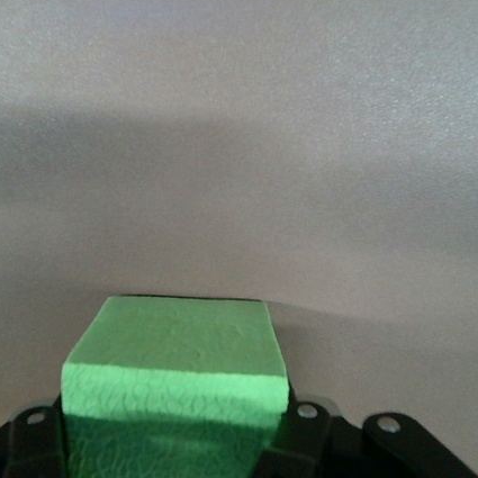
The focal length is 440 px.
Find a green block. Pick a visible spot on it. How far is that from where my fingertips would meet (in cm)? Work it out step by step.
Where the fingertips would meet: at (183, 368), depth: about 16.4 cm
Green block: at (176, 385), depth: about 11.0 cm
Forward = object depth - fingertip depth = 11.0 - 16.4 = -5.4 cm
Right of the fingertips: about 0.2 cm
Down from the fingertips: about -1.5 cm
Total distance = sqrt(forward^2 + right^2 + down^2) = sqrt((-5.4)^2 + 0.2^2 + (-1.5)^2) = 5.6 cm
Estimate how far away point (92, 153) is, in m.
0.159
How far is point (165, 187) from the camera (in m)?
0.160
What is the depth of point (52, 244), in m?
0.168
